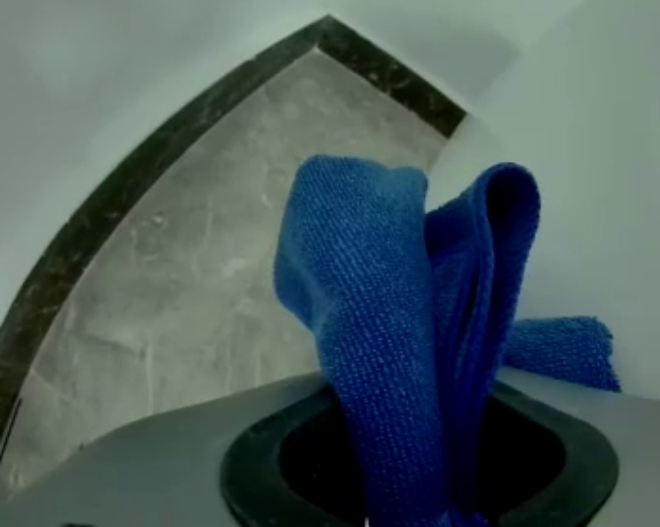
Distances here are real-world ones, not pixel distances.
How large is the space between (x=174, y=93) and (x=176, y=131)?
57 mm

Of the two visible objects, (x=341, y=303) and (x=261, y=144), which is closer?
(x=341, y=303)

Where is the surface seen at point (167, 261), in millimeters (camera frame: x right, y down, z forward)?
(-225, 2, 392)

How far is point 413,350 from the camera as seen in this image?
0.072 meters

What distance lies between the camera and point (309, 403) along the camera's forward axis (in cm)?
7.5

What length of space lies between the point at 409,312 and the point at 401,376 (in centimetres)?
1.7

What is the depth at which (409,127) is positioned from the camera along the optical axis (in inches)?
23.81

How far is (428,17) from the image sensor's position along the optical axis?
0.422m

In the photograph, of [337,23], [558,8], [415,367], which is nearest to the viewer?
[415,367]

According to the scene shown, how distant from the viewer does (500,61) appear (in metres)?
0.423

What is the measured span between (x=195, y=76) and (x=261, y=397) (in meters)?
0.425

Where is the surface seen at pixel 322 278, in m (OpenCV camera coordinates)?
(-0.002, 0.005, 0.087)

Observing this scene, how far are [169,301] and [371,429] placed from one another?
0.382 m

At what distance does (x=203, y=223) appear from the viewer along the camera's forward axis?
1.375 ft

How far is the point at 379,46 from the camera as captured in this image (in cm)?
51.9

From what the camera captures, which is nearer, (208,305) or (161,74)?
(161,74)

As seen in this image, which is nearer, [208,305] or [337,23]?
[208,305]

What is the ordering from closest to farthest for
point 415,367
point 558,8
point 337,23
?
point 415,367
point 558,8
point 337,23

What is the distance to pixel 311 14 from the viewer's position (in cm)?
46.4

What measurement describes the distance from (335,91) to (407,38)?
0.196 metres

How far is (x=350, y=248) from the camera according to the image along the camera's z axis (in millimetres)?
84

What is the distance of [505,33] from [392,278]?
2.014ft

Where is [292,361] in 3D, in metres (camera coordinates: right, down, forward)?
(-0.055, 0.136, 0.405)
